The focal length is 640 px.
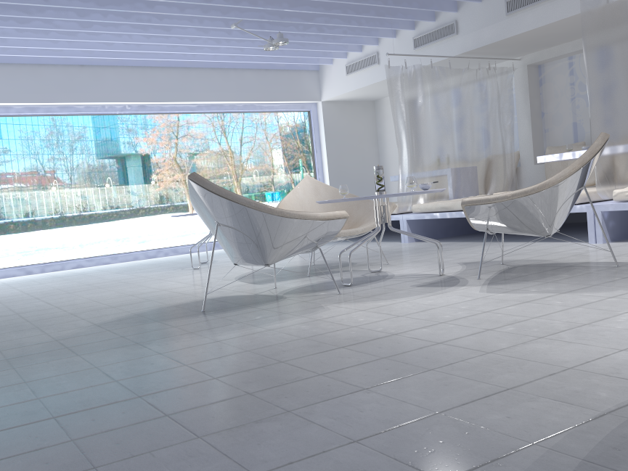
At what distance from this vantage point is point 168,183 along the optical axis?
1019 centimetres

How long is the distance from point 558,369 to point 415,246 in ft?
14.7

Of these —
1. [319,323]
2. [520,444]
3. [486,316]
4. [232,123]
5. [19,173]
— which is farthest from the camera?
[232,123]

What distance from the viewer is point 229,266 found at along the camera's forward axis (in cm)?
607

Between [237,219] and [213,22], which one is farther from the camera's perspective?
[213,22]

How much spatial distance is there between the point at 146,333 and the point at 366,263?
8.29ft

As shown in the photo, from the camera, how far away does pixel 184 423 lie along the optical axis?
1.65m

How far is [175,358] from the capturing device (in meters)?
2.41

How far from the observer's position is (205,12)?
636 centimetres

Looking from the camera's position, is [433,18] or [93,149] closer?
[433,18]

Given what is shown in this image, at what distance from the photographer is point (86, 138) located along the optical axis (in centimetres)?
951

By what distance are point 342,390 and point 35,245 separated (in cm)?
836

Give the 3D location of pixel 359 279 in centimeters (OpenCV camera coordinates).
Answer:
(29, 29, 419)

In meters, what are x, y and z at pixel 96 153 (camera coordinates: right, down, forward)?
(-3.26, -1.23, 9.59)

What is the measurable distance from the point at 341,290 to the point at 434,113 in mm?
3874

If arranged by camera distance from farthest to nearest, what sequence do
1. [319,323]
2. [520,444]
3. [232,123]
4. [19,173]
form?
[232,123] > [19,173] > [319,323] > [520,444]

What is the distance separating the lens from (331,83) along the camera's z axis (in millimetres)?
9377

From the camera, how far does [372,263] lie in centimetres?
515

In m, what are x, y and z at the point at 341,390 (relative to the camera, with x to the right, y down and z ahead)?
(0.08, 0.44, 1.81)

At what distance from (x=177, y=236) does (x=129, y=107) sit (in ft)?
8.62

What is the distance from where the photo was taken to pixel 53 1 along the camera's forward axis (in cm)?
559

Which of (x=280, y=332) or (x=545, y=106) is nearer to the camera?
(x=280, y=332)

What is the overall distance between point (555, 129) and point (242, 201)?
18.3ft
